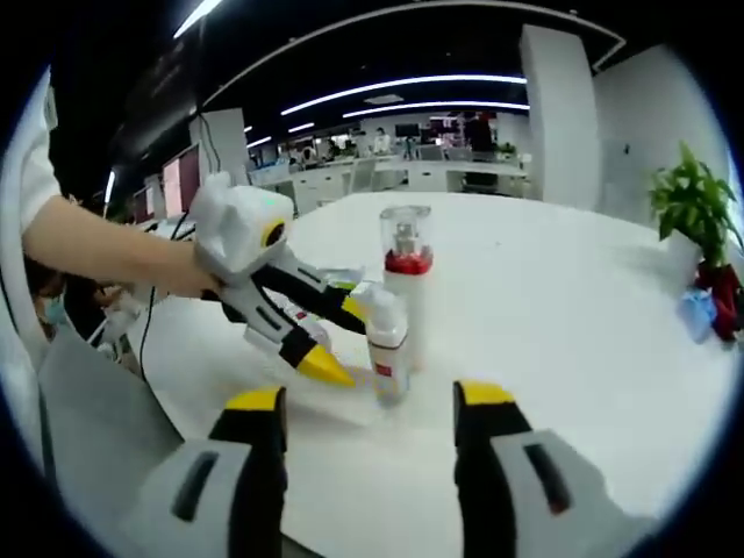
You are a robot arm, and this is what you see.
(1) Jaw opening for the smaller white bottle located at (386, 316)?
Solution: 0.029 metres
(2) What's the z-distance of the smaller white bottle located at (386, 316) from the camera?
Solution: 0.172 metres
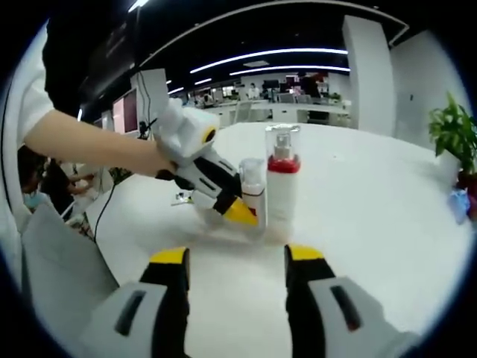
(3) Jaw opening for the small bottle located at (284, 164)?
Solution: 0.036 metres
(4) What's the z-distance of the small bottle located at (284, 164) from the camera?
Solution: 0.166 metres
